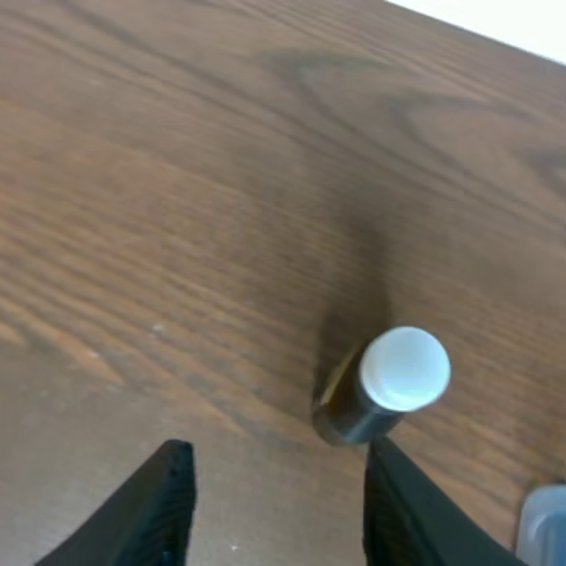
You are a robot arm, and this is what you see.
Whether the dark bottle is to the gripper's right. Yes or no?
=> Yes
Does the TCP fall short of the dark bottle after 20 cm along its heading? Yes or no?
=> No
